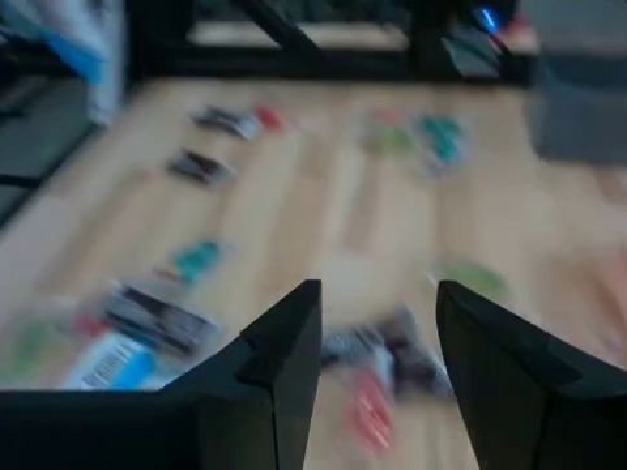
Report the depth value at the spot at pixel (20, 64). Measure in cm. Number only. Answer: 63
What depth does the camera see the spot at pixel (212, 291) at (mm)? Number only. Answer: 318
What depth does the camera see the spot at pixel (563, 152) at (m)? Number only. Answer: 0.38
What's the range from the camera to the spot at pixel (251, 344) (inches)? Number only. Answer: 3
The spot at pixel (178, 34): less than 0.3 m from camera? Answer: no
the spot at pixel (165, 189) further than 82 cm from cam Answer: no
